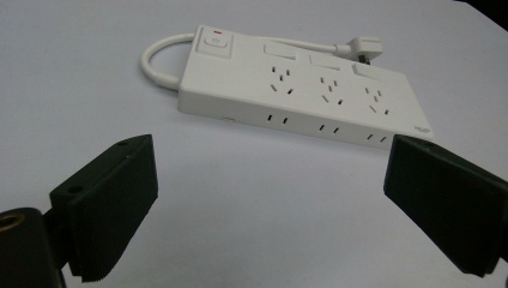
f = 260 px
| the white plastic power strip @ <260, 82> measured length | 21 cm |
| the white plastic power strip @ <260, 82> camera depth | 21 cm |
